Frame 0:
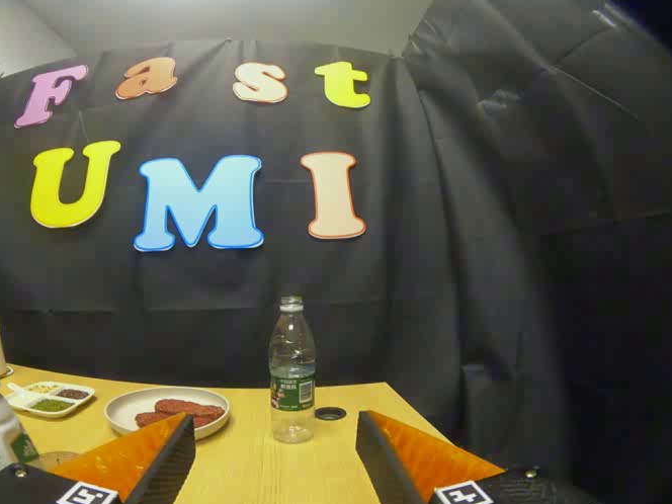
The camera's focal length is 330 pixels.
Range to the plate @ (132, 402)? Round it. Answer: around 17in
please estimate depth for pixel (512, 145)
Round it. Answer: around 33in
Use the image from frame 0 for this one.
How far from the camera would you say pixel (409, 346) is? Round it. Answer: around 34in
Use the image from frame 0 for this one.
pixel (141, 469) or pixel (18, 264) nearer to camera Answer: pixel (141, 469)
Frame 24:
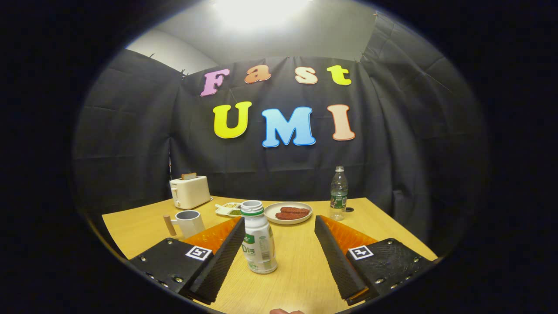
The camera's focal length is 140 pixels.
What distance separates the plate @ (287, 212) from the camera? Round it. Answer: around 21in
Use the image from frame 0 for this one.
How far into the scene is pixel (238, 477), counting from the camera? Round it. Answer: around 10in
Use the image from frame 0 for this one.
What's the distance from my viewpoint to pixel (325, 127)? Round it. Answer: around 38in
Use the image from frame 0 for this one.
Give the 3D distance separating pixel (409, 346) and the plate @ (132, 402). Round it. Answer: around 27in
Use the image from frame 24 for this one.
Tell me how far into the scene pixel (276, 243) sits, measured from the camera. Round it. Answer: around 13in
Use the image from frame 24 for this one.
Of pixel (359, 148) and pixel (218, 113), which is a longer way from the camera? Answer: pixel (218, 113)
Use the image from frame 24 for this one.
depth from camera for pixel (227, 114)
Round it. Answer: around 39in
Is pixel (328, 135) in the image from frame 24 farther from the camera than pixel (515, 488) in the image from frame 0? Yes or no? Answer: yes
